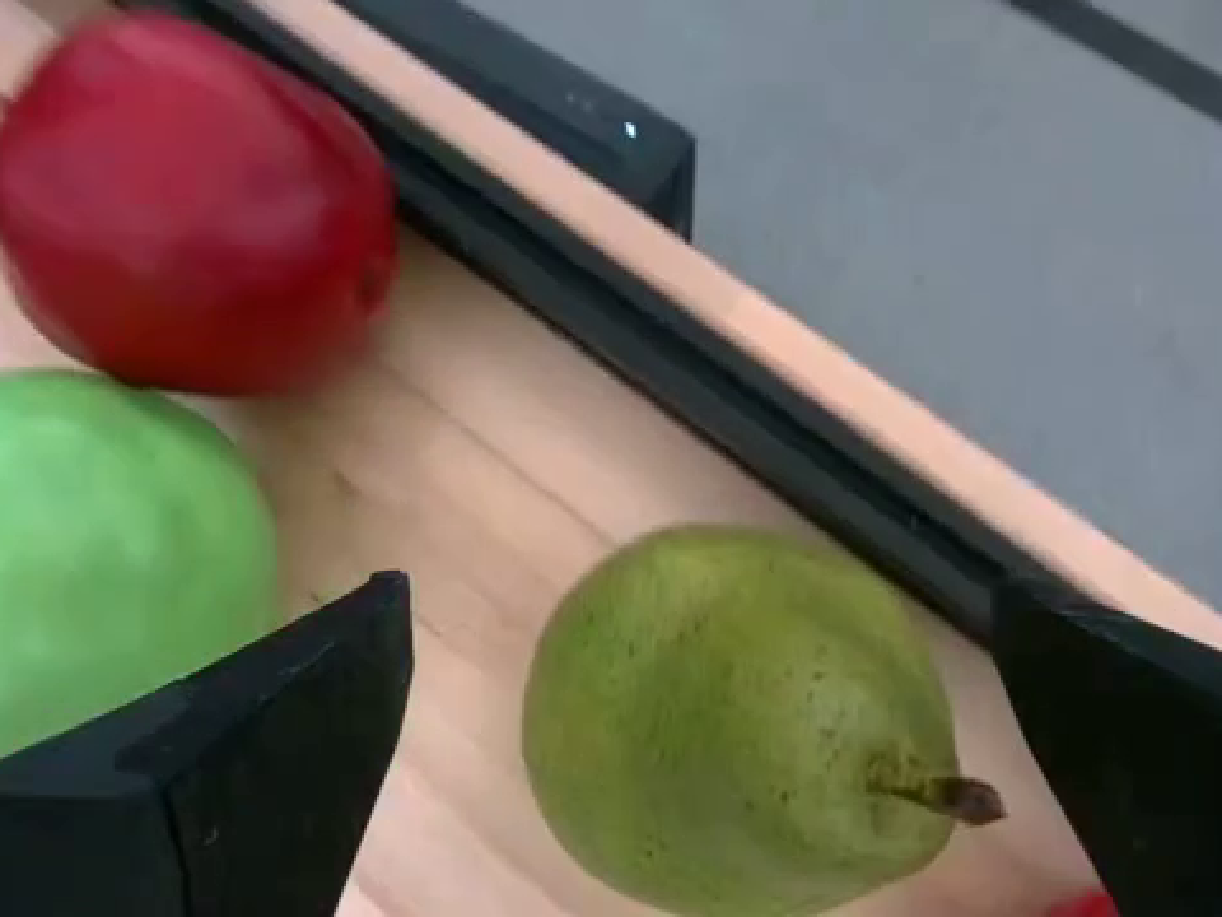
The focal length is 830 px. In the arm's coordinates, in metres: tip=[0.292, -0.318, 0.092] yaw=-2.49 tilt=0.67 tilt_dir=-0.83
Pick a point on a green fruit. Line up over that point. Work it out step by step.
Green fruit: pixel (52, 538)
Going straight down, the gripper lands at: (718, 617)
Gap right in the picture ≈ -0.112 m
Gap up in the picture ≈ 0.014 m
Picture right, in the arm's axes = (cos(yaw), sin(yaw)) = (cos(-2.49), sin(-2.49)) = (-0.795, -0.606)
Picture up, in the arm's axes = (-sin(yaw), cos(yaw)) = (0.606, -0.795)
Move = gap right × picture right + gap up × picture up = -0.112 × (-0.795, -0.606) + 0.014 × (0.606, -0.795) = (0.098, 0.057) m
Goal = tip + move = (0.292, -0.318) + (0.098, 0.057) = (0.390, -0.261) m
Distance to move = √(0.098² + 0.057²) = 0.113 m
Lined up already (within 0.02 m)? 0.113 ≥ 0.02, so no
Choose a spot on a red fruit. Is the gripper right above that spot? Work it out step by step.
Red fruit: pixel (189, 199)
Going straight down, the gripper lands at: (718, 617)
Gap right in the picture ≈ -0.098 m
Gap up in the picture ≈ 0.079 m
Picture right, in the arm's axes = (cos(yaw), sin(yaw)) = (cos(-2.49), sin(-2.49)) = (-0.795, -0.606)
Picture up, in the arm's axes = (-sin(yaw), cos(yaw)) = (0.606, -0.795)
Move = gap right × picture right + gap up × picture up = -0.098 × (-0.795, -0.606) + 0.079 × (0.606, -0.795) = (0.126, -0.003) m
Goal = tip + move = (0.292, -0.318) + (0.126, -0.003) = (0.418, -0.321) m
Distance to move = √(0.126² + (-0.003)²) = 0.126 m
Lined up (within 0.02 m)? 0.126 ≥ 0.02, so no
